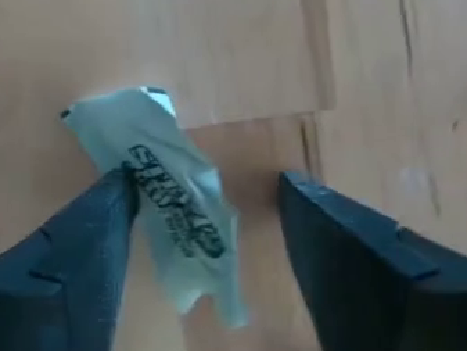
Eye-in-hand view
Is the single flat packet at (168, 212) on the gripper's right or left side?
left
